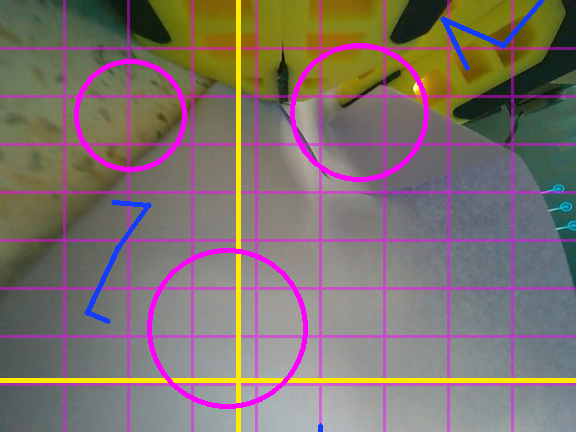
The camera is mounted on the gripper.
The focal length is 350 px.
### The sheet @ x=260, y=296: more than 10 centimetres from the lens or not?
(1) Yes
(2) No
(2)

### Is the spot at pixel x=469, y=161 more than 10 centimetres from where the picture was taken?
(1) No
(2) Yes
(1)

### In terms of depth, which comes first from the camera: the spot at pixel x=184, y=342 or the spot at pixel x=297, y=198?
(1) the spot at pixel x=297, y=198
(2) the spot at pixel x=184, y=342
(2)

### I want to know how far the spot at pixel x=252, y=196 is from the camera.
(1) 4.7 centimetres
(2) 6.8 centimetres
(2)

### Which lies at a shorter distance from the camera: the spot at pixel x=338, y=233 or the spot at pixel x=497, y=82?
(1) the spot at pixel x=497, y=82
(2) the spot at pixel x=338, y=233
(2)

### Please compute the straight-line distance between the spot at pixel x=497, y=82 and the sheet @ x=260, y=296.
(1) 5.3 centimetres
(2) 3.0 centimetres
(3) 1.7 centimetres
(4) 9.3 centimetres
(4)

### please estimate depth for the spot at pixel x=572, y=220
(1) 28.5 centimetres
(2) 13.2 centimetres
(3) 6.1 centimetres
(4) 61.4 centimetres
(4)

